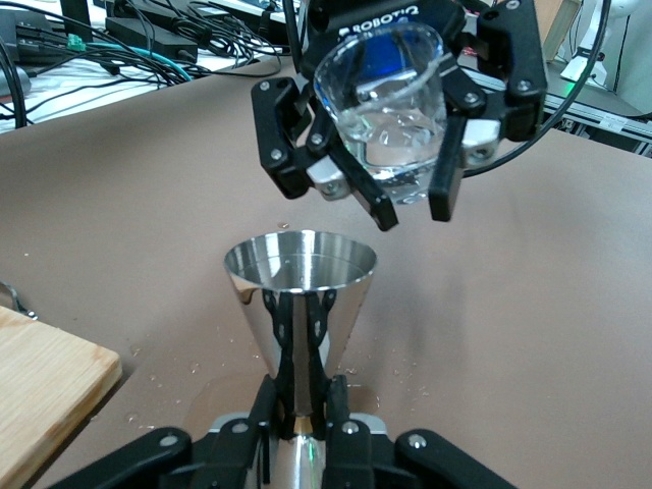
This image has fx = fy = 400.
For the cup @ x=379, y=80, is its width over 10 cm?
no
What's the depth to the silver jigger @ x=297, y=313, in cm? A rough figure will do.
11 cm
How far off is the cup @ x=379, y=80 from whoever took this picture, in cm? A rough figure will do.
17 cm
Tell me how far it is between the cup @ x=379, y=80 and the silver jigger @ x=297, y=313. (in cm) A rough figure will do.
12 cm
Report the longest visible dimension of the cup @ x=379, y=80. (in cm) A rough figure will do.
7 cm
